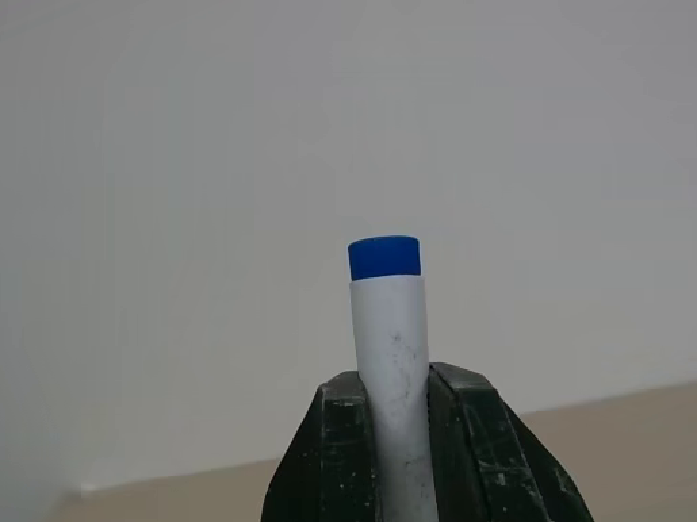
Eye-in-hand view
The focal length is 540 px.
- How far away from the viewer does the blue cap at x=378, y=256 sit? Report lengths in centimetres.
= 9.0
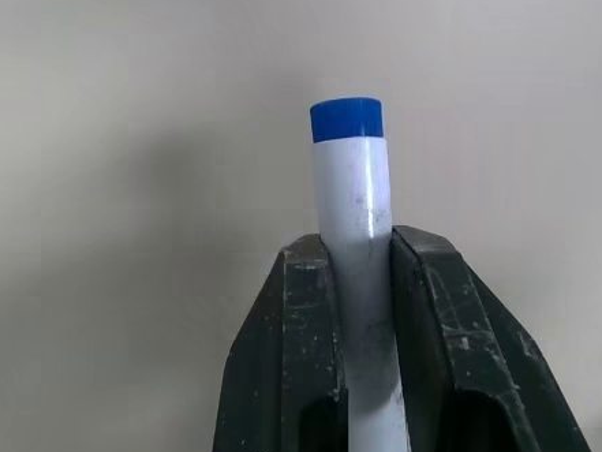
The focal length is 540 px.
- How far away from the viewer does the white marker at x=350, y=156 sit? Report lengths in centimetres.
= 9.4
